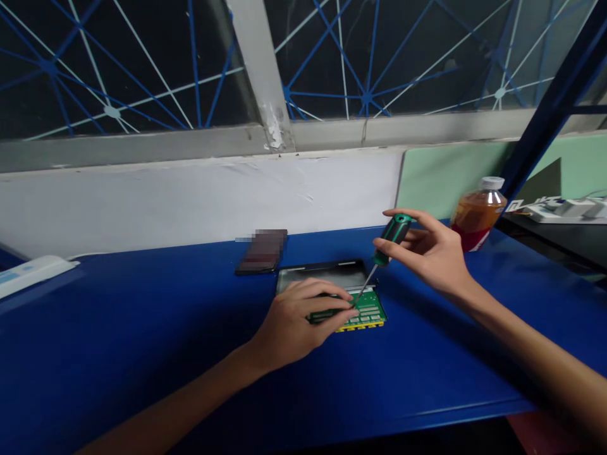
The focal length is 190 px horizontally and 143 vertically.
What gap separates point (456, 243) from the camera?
0.178 m

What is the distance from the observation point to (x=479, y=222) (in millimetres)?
287

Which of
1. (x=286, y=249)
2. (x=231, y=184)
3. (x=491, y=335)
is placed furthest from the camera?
(x=286, y=249)

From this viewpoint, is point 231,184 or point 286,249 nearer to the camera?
point 231,184

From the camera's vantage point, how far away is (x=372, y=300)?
27.2cm

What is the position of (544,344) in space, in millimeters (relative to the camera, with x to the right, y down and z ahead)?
(211, 137, 143)

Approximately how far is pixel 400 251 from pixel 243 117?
430mm

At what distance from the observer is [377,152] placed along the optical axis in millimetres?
366

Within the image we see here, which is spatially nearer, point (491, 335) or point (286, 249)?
point (491, 335)

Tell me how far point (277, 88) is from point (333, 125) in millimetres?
137

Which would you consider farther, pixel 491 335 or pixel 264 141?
pixel 264 141

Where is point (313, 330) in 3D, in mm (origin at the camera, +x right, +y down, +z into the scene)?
(11, 138, 203)

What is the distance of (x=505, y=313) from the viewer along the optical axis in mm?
161

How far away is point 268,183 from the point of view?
404 mm

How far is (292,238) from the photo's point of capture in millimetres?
488

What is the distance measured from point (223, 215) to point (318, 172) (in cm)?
24.1

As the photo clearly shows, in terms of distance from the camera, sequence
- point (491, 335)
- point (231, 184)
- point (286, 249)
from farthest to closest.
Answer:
point (286, 249) → point (231, 184) → point (491, 335)

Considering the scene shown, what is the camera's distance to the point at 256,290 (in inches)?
13.64

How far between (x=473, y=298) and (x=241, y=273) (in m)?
0.352

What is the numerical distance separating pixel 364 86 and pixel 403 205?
334 mm

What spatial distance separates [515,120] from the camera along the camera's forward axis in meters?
0.389

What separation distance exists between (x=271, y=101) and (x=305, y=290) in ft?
1.384

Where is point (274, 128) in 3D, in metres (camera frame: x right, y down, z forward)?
(-0.055, -0.257, 0.391)
